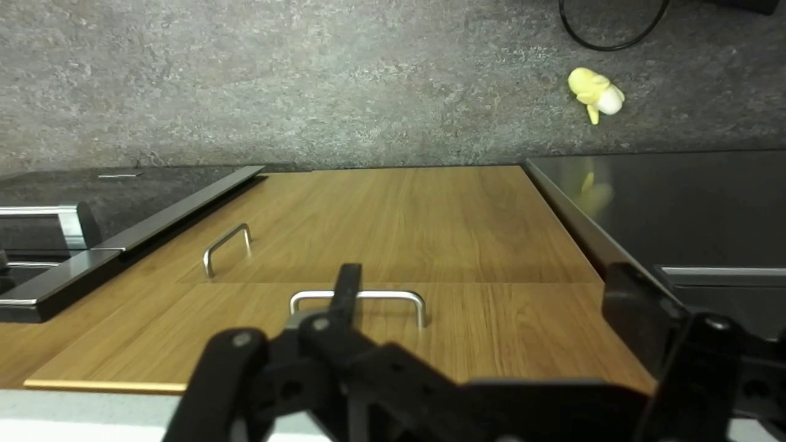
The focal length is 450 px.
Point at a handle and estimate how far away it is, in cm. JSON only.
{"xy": [247, 234], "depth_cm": 58.1}
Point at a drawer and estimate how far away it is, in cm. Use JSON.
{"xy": [508, 330], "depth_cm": 33.5}
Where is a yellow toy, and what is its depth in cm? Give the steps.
Location: (599, 94)
Edge pixels: (581, 67), (611, 114)
Span in the image = sqrt((611 - 581)^2 + (114 - 67)^2) = 56 px
Physical span ≈ 11.3 cm
Distance = focal length * physical span / span in the image = 450 * 11.3 / 56 = 90.8 cm
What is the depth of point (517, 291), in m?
0.390
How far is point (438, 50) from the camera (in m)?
0.962
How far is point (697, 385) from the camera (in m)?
0.086
